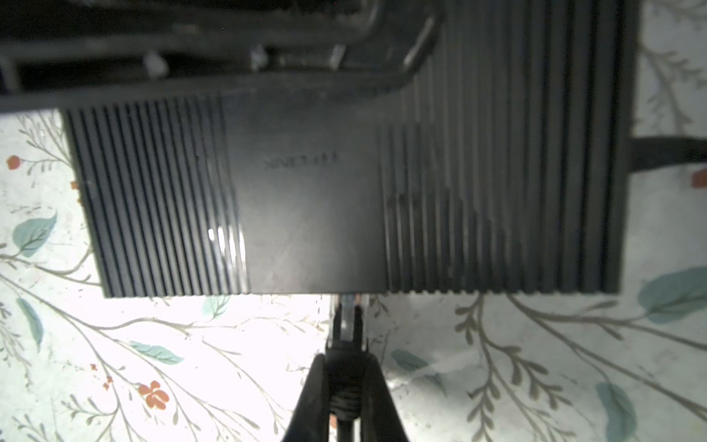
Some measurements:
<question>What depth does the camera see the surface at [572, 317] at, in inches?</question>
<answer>From the viewpoint of this photo, the surface at [572, 317] is 3.4 inches away.</answer>
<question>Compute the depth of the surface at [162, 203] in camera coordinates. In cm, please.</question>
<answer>The surface at [162, 203] has a depth from the camera of 7.2 centimetres.</answer>
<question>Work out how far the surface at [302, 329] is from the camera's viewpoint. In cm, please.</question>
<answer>The surface at [302, 329] appears at a camera distance of 10.4 centimetres.</answer>
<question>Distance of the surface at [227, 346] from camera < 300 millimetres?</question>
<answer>Yes.</answer>
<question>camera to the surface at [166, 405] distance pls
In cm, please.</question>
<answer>In this image, the depth of the surface at [166, 405] is roughly 12.3 centimetres.</answer>
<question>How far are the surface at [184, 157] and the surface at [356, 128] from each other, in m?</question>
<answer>The actual distance between the surface at [184, 157] and the surface at [356, 128] is close to 0.047 metres.</answer>
